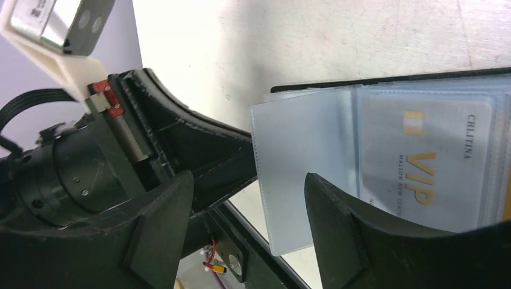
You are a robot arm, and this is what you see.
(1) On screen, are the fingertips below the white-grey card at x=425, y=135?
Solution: yes
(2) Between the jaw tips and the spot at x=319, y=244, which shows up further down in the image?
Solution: the spot at x=319, y=244
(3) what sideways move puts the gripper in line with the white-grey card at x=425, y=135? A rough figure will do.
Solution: right 8 cm
